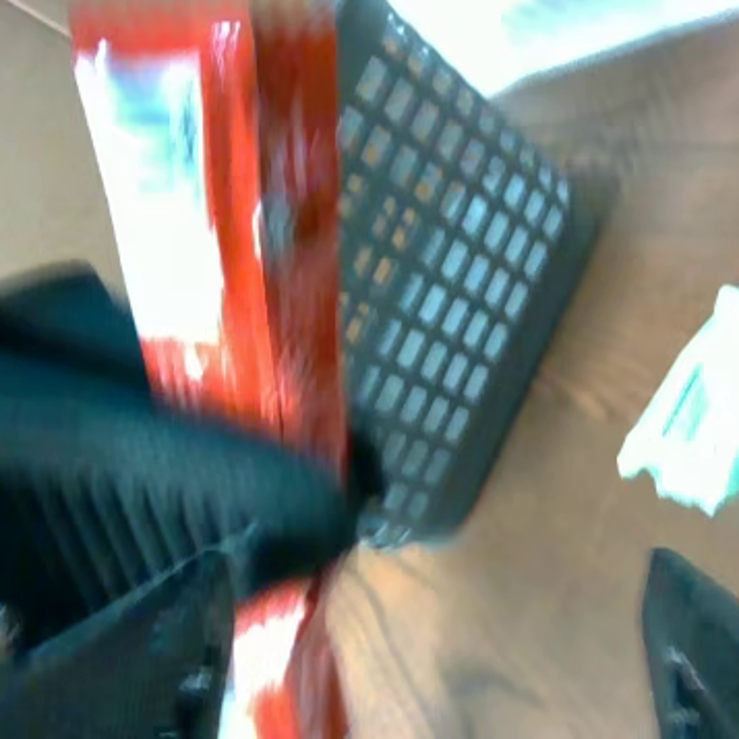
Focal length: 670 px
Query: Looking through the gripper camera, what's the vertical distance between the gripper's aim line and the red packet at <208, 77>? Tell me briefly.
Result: Around 6.9 cm up, I think.
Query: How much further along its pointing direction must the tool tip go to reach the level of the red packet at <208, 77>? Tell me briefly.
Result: 1.5 cm along the approach axis.
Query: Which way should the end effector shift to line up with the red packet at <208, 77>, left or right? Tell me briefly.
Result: Left, I think.
